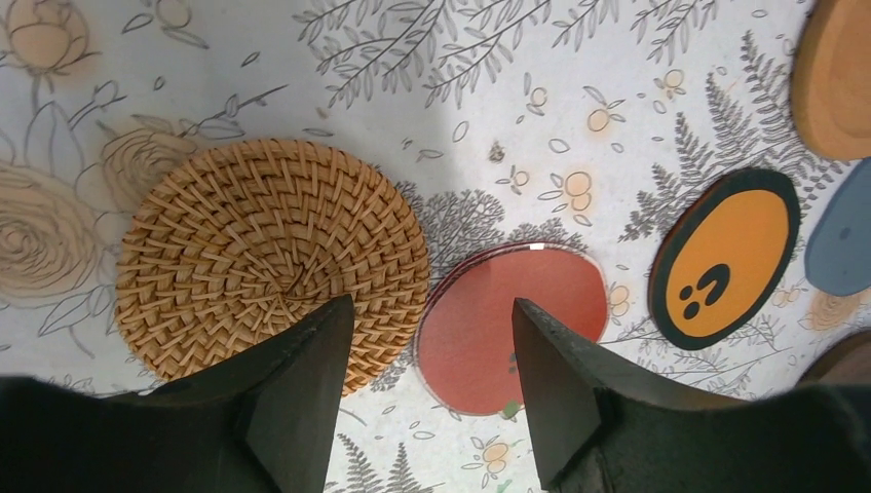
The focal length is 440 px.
Along the approach direction, how far is the woven coaster near (276, 228) past the fingertips (centimeters)? Use a full sentence. -> Moving straight along its axis, the tool tip reaches the level of the woven coaster near (276, 228) after 1.2 centimetres.
What left-right shift would put the TCP in line with the red coaster near (533, 271) (centimeters)? Use a full sentence. -> The left-right offset of the red coaster near (533, 271) with respect to the end effector is 4.0 centimetres to the right.
Horizontal alignment with the grey-blue coaster near (839, 243) requires moving which way, left or right? Use a full sentence. -> The lateral correction needed for the grey-blue coaster near (839, 243) is to the right.
hmm, the orange black-rimmed coaster near (721, 262)... left of my hand or right? Use a full sentence. -> In the photo, the orange black-rimmed coaster near (721, 262) is found to the right of the gripper.
How far ahead of your fingertips is the grey-blue coaster near (839, 243), counting only the way the gripper faces (centimeters)? Use a full sentence. -> Measured along the approach axis, the fingertips are short of the grey-blue coaster near (839, 243) by 6.6 centimetres.
Given the gripper's current pointing direction, how far ahead of the fingertips is the red coaster near (533, 271) (centimeters)? Use a full sentence. -> The remaining forward travel before the fingers are even with the red coaster near (533, 271) is 2.5 centimetres.
